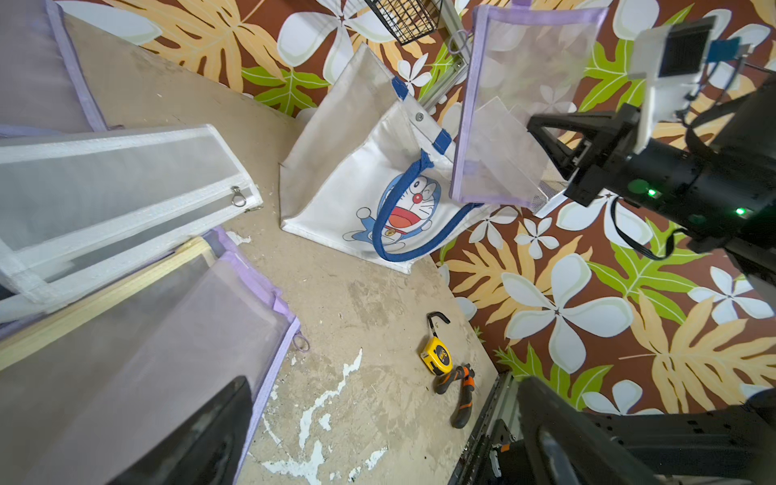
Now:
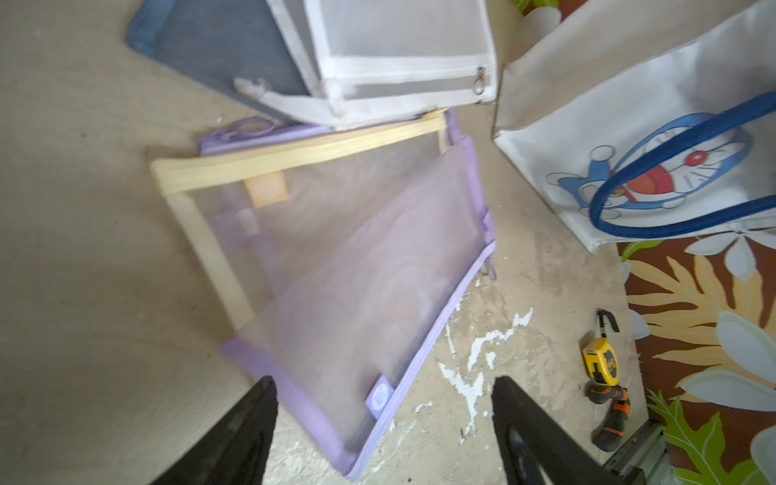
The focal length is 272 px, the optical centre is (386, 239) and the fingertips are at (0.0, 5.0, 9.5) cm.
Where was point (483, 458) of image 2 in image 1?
out of view
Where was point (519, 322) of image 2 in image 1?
[350, 370]
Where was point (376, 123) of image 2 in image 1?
[110, 282]
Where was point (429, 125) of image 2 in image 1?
[189, 254]
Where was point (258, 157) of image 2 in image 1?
out of view
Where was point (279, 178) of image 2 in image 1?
out of view
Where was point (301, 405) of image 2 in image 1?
out of view
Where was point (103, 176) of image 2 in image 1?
out of view
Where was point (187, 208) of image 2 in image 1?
out of view
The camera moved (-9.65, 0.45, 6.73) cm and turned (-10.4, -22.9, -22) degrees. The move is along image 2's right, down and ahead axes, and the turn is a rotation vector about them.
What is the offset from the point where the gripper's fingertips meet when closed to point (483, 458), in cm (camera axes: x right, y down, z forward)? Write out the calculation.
Match in image 1: out of view, so can't triangulate
Depth ≈ 23.5 cm
Right of the camera ≈ 8.5 cm
Down from the camera ≈ 17.7 cm
Offset = (right, down, depth) − fingertips = (8.5, 17.7, 23.5) − (0.0, 5.0, 9.5) = (8.5, 12.7, 14.0) cm
If I closed now, would that point be between the fingertips? no
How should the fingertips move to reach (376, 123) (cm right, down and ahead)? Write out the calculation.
Match in image 1: (110, 282)
Lens distortion: small
Corrected for the turn = (110, 282) rotated by (10.4, 22.9, 22) degrees = (280, 164)
Shift in x = 280 − 376 = -96 px
Pixels from centre = 280 − 386 = -106 px
Depth = (focal length × move right − pixels from centre × move ahead) ÷ shift = (272 × (-9.65) − (-106) × 6.73) ÷ (-96) = (-2624.8 − (-713.38)) ÷ (-96) = -1911.42 ÷ (-96) = 19.9 cm
Right of the camera ≈ -0.8 cm
Down from the camera ≈ -8.0 cm
Offset = (right, down, depth) − fingertips = (-0.8, -8.0, 19.9) − (0.0, 5.0, 9.5) = (-0.8, -13.0, 10.4) cm
If I closed now, would that point be between the fingertips? no
